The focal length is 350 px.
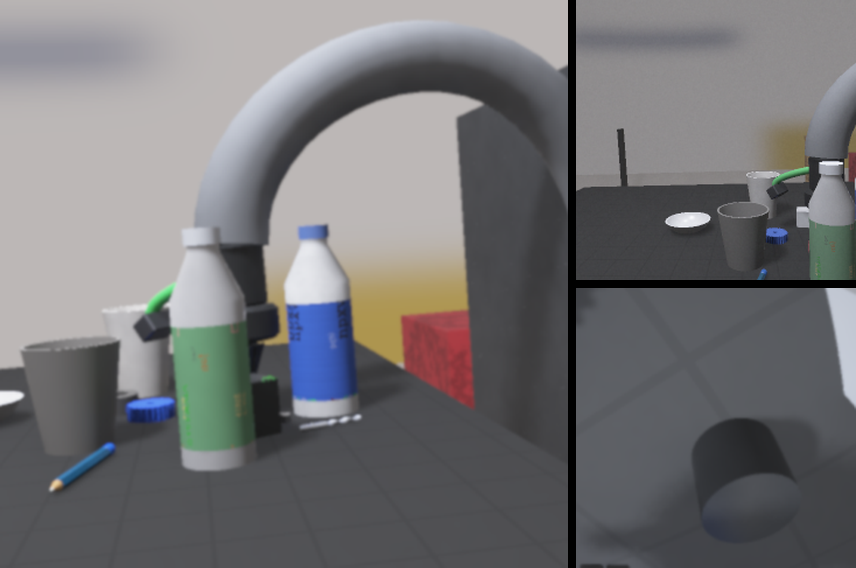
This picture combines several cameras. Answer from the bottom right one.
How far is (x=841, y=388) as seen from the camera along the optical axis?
0.098 metres

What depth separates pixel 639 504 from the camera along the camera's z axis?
11.0 cm

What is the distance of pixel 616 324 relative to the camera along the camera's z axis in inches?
2.95

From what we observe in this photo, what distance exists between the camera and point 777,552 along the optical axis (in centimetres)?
14.2

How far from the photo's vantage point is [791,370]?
91mm

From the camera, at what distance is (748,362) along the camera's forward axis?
87mm

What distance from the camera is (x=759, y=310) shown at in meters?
0.080
